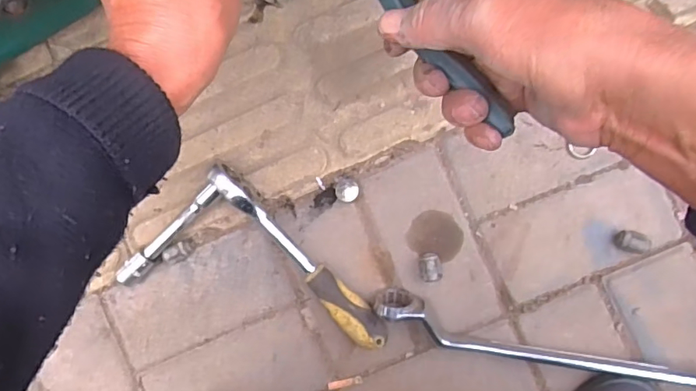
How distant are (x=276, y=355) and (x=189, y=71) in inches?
15.26

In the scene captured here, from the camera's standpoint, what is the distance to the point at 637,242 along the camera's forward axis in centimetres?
50.8

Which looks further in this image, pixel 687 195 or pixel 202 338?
pixel 202 338

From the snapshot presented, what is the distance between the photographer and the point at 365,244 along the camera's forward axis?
0.54 m

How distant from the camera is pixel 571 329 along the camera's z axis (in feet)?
1.74

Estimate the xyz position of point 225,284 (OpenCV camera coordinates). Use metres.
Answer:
(-0.132, 0.096, 0.550)

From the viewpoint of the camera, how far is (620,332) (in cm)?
52.3

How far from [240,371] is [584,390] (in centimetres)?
35.4

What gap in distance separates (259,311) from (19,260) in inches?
14.85

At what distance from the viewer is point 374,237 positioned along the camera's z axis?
21.40 inches

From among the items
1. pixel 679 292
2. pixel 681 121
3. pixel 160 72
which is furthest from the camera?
pixel 679 292

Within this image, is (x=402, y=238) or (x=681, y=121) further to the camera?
(x=402, y=238)

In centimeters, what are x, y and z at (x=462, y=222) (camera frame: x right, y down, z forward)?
(12.0, 2.8, 53.9)

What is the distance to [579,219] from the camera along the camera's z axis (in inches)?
20.78

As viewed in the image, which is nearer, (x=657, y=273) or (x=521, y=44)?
(x=521, y=44)

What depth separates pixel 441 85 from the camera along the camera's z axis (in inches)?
10.17

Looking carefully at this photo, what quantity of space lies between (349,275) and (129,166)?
13.87 inches

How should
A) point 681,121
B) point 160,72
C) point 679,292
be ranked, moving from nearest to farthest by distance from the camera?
1. point 681,121
2. point 160,72
3. point 679,292

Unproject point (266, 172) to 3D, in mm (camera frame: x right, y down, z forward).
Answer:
(-87, -25, 547)

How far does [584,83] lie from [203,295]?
462 millimetres

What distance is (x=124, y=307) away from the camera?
0.56 meters

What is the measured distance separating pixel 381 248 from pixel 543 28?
0.37 metres

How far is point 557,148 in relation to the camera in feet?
1.74
